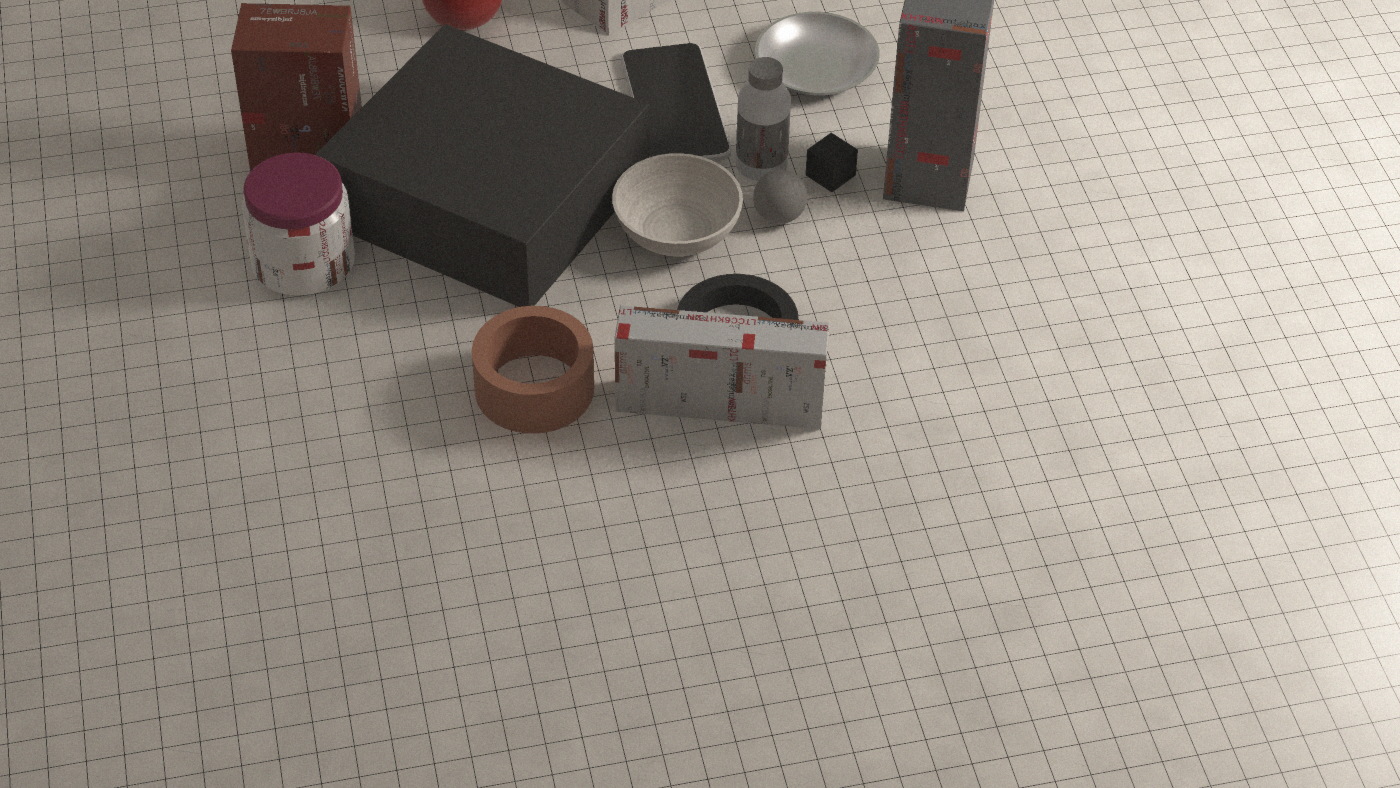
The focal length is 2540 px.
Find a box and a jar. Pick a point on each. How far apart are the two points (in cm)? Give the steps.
Box: at (936, 101), depth ~ 218.6 cm
Jar: at (298, 224), depth ~ 212.8 cm
Difference across the image ~ 55.1 cm
Depth difference = 218.6 - 212.8 = 5.8 cm
Distance = sqrt(difference across the image**2 + depth difference**2) = sqrt(55.1**2 + 5.8**2) = 55.4 cm
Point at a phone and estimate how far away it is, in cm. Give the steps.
Position in the image: (677, 100)
Edge pixels: (650, 112), (714, 93)
Apparent span = sqrt((714 - 650)**2 + (112 - 93)**2) = 67 px
Real span ~ 6.3 cm
Depth = focal length * real span / apparent span = 2540 * 6.3 / 67 = 238.8 cm
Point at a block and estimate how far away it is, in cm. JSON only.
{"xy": [831, 162], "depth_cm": 226.8}
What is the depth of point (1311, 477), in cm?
207.2
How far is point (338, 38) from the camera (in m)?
2.18
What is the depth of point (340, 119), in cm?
222.6
